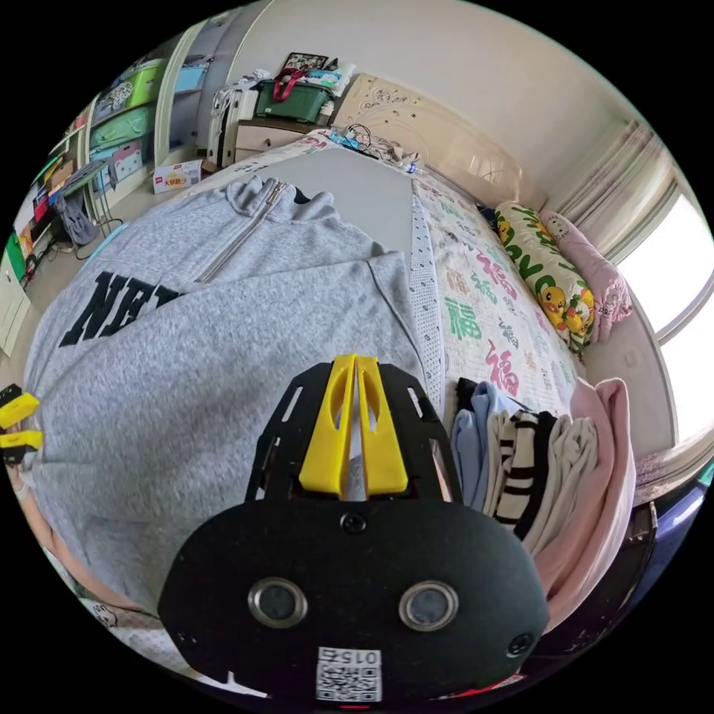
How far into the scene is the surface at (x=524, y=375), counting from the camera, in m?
0.45 metres

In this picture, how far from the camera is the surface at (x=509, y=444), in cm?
22 centimetres

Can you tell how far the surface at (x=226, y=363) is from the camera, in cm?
20 centimetres

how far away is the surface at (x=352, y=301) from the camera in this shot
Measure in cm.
29 centimetres

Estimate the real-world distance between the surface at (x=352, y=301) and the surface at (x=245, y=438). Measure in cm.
22 centimetres

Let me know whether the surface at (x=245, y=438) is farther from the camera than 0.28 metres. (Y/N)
N

